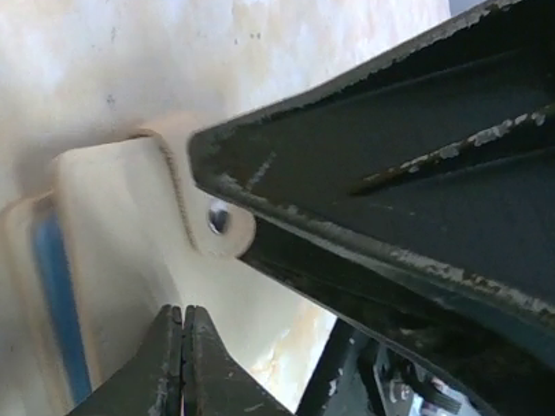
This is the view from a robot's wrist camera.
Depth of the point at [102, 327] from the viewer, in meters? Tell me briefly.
Measured from the camera, the point at [102, 327] is 0.13 m away.

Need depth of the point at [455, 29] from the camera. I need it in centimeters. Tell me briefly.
The estimated depth of the point at [455, 29] from the camera is 12 cm.

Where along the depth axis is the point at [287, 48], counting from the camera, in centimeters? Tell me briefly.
From where the picture was taken, the point at [287, 48] is about 25 cm away.

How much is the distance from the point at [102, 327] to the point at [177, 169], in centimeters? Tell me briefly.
From the point at [102, 327] to the point at [177, 169] it is 5 cm.

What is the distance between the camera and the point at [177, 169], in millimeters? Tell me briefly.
In camera coordinates, the point at [177, 169] has a depth of 161 mm.

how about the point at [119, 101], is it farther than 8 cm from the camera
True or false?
True

